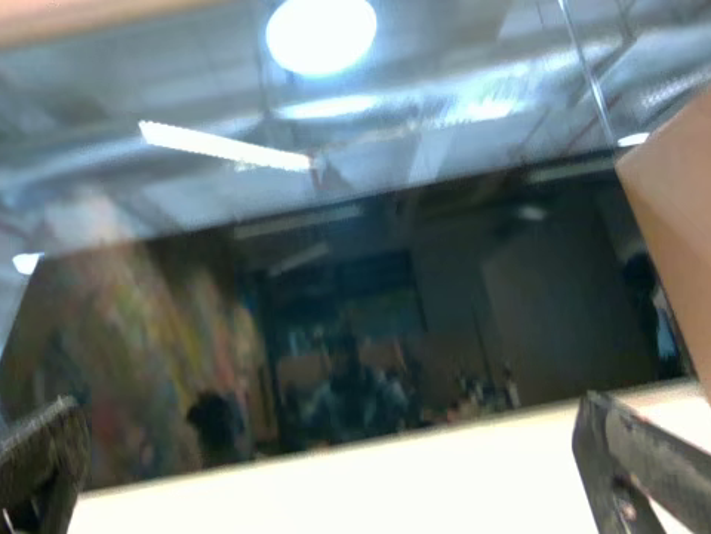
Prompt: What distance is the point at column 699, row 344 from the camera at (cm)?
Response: 77.9 centimetres

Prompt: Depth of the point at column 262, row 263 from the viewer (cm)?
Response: 86.8 centimetres

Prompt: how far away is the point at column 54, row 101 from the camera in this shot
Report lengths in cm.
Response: 220.4 centimetres

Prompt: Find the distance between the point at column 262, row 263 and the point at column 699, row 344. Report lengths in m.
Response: 0.721 metres

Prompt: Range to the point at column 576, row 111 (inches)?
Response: 104.1 inches

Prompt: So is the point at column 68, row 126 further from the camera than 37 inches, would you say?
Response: Yep

